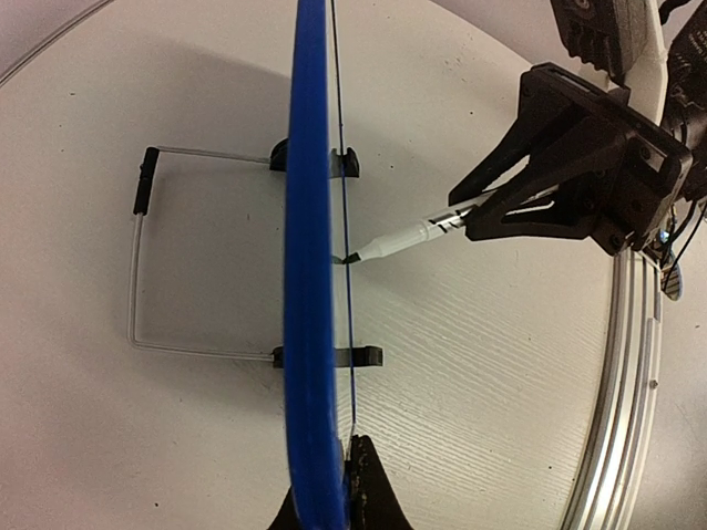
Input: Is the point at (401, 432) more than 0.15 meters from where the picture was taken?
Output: Yes.
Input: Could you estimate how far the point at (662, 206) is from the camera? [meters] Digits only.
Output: 0.133
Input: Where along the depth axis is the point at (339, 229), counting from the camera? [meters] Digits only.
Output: 0.295
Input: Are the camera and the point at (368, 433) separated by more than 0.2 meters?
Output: Yes.
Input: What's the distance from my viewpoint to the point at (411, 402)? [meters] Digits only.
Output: 0.262
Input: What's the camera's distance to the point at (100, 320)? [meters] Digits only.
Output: 0.219
